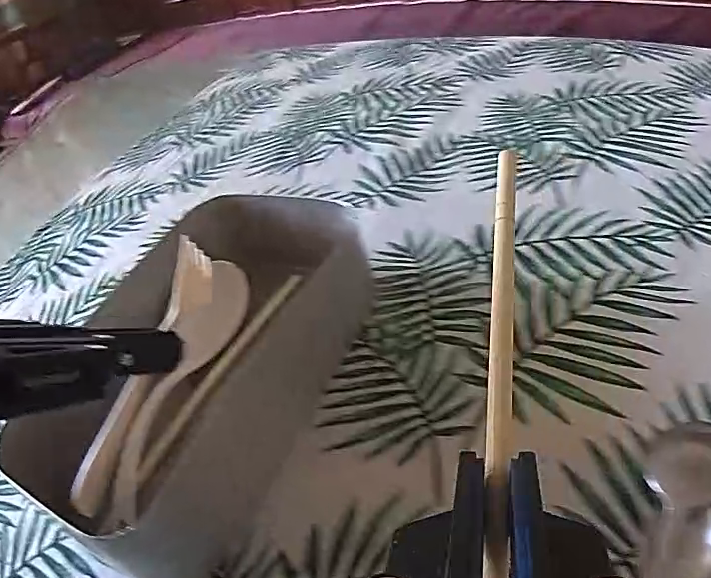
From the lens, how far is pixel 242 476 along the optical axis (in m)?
0.247

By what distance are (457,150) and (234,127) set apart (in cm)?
25.8

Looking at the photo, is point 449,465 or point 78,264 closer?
point 449,465

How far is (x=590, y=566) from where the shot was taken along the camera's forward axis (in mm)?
82

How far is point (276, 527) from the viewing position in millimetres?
249

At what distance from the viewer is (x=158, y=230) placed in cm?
47.6

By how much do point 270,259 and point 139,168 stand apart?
0.969ft

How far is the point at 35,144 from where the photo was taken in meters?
0.819

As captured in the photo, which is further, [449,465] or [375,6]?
[375,6]

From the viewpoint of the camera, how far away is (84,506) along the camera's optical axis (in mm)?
263

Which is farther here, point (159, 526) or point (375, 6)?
point (375, 6)

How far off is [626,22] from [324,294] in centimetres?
89.0

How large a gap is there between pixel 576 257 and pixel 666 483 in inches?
5.92

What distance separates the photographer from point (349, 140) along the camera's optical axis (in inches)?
19.96

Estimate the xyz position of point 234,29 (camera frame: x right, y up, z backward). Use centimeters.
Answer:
(-33.2, 64.8, -144.8)

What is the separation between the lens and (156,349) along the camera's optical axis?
267 millimetres

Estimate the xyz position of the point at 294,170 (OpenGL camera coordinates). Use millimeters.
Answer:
(-51, 95, -488)
